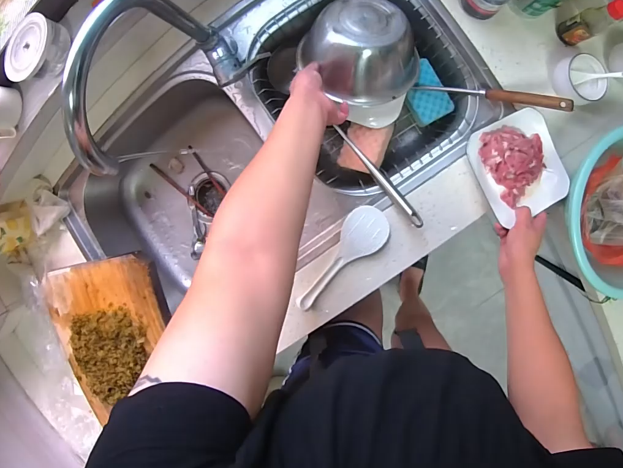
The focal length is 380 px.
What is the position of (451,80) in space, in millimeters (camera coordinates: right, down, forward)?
(234, -269, 580)

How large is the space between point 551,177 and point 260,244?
0.481m

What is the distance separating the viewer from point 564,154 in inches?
20.17

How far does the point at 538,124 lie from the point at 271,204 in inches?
17.85

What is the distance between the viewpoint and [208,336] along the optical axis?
242 millimetres

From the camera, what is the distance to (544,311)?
41.9cm

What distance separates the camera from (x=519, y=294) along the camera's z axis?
444mm

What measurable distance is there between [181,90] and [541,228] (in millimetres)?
743

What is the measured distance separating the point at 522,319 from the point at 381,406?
27.5cm

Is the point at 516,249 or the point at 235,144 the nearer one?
the point at 516,249

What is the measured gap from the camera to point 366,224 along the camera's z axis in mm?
580

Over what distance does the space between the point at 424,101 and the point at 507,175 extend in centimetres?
19.7

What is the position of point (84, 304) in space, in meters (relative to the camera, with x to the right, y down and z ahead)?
(-0.456, 0.134, 0.638)

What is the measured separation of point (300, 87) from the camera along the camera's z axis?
0.466 m

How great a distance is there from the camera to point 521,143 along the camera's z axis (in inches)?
19.31

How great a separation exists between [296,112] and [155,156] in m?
0.495

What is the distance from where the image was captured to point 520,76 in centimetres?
51.1

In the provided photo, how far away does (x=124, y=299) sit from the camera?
2.055ft

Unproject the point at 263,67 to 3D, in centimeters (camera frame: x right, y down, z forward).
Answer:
(-9.3, -28.8, 61.0)
